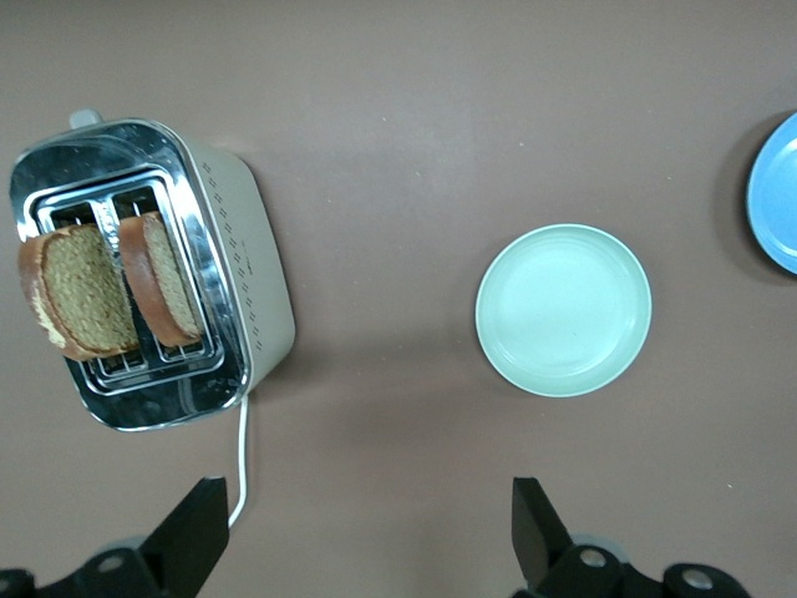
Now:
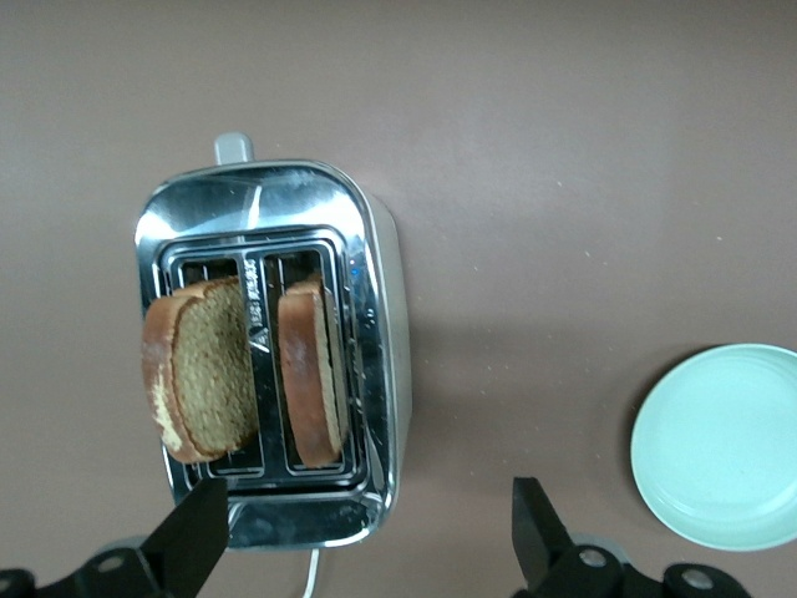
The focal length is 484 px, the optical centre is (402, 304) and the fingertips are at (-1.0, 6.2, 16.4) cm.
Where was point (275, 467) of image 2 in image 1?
[153, 359]
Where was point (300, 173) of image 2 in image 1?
[126, 129]
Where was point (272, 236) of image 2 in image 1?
[115, 180]
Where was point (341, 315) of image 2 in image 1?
[179, 233]
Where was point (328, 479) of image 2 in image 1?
[193, 361]
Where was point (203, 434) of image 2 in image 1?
[84, 334]
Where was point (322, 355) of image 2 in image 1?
[159, 259]
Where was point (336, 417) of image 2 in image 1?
[190, 311]
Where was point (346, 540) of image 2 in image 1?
[220, 408]
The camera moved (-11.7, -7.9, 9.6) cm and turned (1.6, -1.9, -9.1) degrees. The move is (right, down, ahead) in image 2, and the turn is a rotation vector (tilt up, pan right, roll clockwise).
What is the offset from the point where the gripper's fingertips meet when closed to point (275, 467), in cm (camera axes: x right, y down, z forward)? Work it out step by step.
Same point in image 1: (153, 359)
Lens distortion: small
Without the rotation = (153, 359) rotated by (-1.6, 1.9, 9.1) degrees = (166, 333)
Parallax in y = 333 - 467 = -134 px
Pixels from centre = 333 - 304 = 29 px
Depth = (focal length * move down - pixels from centre * move ahead) / parallax = (484 * (-7.9) - 29 * 9.6) / (-134) = (-3823.6 - 278.4) / (-134) = -4102 / (-134) = 30.6 cm
Right of the camera = (x - centre x) * depth / focal length = (275 - 402) * 30.6 / 484 = -8.0 cm
Down from the camera = (y - centre y) * depth / focal length = (467 - 304) * 30.6 / 484 = 10.3 cm
Offset = (right, down, depth) - fingertips = (-8.0, 10.3, 30.6) - (-1.0, 6.2, 16.4) = (-7.0, 4.1, 14.2) cm
Between the fingers? no
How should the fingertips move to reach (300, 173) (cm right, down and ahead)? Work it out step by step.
Same point in image 1: (126, 129)
Lens distortion: small
Without the rotation = (126, 129) rotated by (-1.6, 1.9, 9.1) degrees = (179, 108)
Parallax in x = 179 - 300 = -121 px
Pixels from centre = 179 - 402 = -223 px
Depth = (focal length * move right - pixels from centre * move ahead) / parallax = (484 * (-11.7) - (-223) * 9.6) / (-121) = (-5662.8 - (-2140.8)) / (-121) = -3522 / (-121) = 29.1 cm
Right of the camera = (x - centre x) * depth / focal length = (300 - 402) * 29.1 / 484 = -6.1 cm
Down from the camera = (y - centre y) * depth / focal length = (173 - 304) * 29.1 / 484 = -7.9 cm
Offset = (right, down, depth) - fingertips = (-6.1, -7.9, 29.1) - (-1.0, 6.2, 16.4) = (-5.1, -14.1, 12.7) cm
Between the fingers? no
